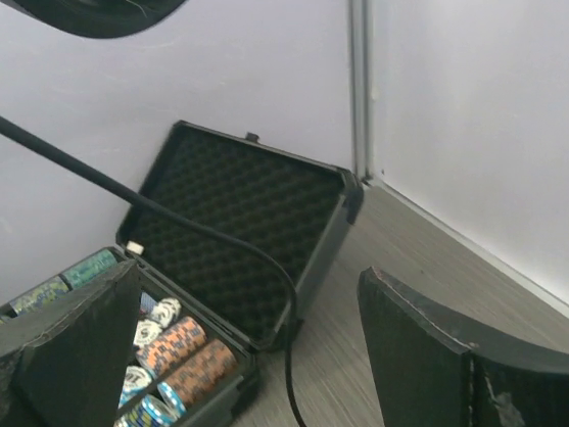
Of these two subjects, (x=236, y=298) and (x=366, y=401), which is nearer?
(x=366, y=401)

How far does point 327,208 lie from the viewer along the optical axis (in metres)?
0.483

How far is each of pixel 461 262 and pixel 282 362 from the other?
283 mm

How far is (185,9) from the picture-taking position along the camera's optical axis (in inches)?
23.86

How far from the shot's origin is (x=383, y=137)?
2.583 ft

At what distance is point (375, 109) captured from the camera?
0.781 m

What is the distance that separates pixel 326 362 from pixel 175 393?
176 mm

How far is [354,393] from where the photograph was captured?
0.460 meters

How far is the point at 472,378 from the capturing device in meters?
0.074

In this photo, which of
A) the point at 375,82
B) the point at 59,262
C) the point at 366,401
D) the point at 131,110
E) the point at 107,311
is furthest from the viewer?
the point at 375,82

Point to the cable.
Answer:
(242, 247)

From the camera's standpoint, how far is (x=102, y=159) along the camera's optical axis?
652 millimetres

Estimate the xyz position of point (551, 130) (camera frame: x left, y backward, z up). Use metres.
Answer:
(-0.289, -0.497, 0.090)

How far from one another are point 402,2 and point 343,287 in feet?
1.346

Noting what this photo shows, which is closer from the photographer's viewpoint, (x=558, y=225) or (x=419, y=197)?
(x=558, y=225)

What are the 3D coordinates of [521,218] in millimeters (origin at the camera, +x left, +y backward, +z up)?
(-294, -567, -6)

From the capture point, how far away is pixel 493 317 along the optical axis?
20.69 inches

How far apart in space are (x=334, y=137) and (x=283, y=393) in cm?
49.1
